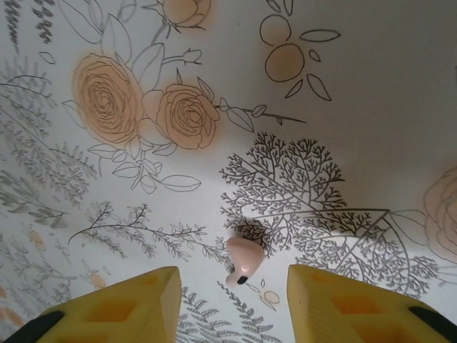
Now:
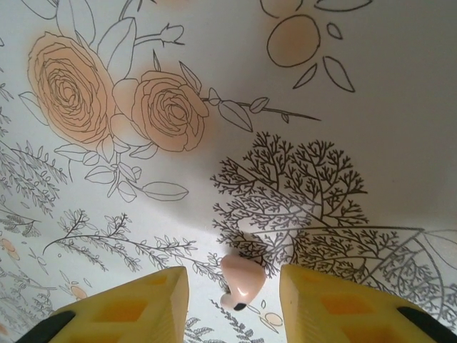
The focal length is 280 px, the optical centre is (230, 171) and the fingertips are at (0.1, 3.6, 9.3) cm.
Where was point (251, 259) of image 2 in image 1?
[252, 241]
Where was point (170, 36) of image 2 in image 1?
[190, 58]
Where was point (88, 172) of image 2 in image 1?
[115, 168]
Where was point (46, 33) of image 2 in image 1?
[90, 54]
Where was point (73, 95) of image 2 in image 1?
[109, 103]
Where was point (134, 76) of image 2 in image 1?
[160, 88]
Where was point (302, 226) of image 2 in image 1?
[294, 211]
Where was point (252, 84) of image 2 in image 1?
[253, 95]
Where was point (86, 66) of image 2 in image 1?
[121, 80]
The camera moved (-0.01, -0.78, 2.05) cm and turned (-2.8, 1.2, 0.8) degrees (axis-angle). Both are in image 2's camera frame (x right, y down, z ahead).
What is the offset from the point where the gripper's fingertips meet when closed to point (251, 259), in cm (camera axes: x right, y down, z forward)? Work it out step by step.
Match in image 1: (252, 241)
Lens distortion: small
With the camera's turn undone = (252, 241) rotated by (2.8, -1.2, -0.8) degrees = (247, 226)
Parallax in y = 226 - 259 = -33 px
Pixels from centre = 226 - 171 = 55 px
Depth = (focal length * move down - pixels from centre * move ahead) / parallax = (280 * (-0.78) - 55 * 2.05) / (-33) = (-218.4 - 112.75) / (-33) = -331.15 / (-33) = 10.0 cm
Right of the camera = (x - centre x) * depth / focal length = (251 - 230) * 10.0 / 280 = 0.8 cm
Down from the camera = (y - centre y) * depth / focal length = (259 - 171) * 10.0 / 280 = 3.1 cm
From the fingertips = (right, down, depth) - fingertips = (0.8, 3.1, 10.0) - (0.1, 3.6, 9.3) = (0.7, -0.5, 0.7) cm
Would the fingertips close on that exact spot? maybe
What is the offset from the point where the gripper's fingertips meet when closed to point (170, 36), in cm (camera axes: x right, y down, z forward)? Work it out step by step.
Match in image 1: (190, 58)
Lens distortion: small, but the shift is too small to rely on once the turn is undone
Estimated depth ~ 7.7 cm
Right of the camera = (x - centre x) * depth / focal length = (170 - 230) * 7.7 / 280 = -1.6 cm
Down from the camera = (y - centre y) * depth / focal length = (36 - 171) * 7.7 / 280 = -3.7 cm
From the fingertips = (right, down, depth) - fingertips = (-1.6, -3.7, 7.7) - (0.1, 3.6, 9.3) = (-1.7, -7.3, -1.6) cm
Would the fingertips close on that exact spot? no
